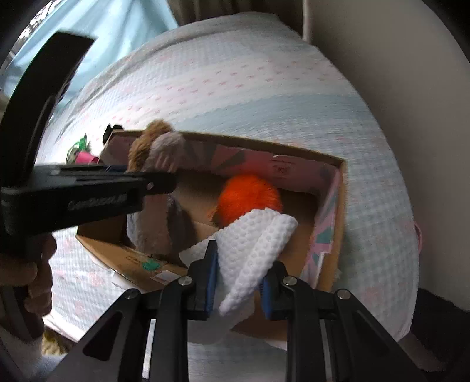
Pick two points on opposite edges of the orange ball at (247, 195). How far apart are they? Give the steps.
True size ≈ 7.0 cm
Opposite edges: (217, 204), (276, 188)
Size in pixels = sqrt((276 - 217)^2 + (204 - 188)^2) = 61 px
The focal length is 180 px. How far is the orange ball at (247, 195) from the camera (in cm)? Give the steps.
Distance = focal length * true size / size in pixels = 180 * 7.0 / 61 = 20.7 cm
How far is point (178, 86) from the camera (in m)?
0.342
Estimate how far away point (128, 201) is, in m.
0.093
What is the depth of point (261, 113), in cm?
28.6
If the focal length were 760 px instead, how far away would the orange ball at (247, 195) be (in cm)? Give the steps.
Distance = focal length * true size / size in pixels = 760 * 7.0 / 61 = 87.2 cm
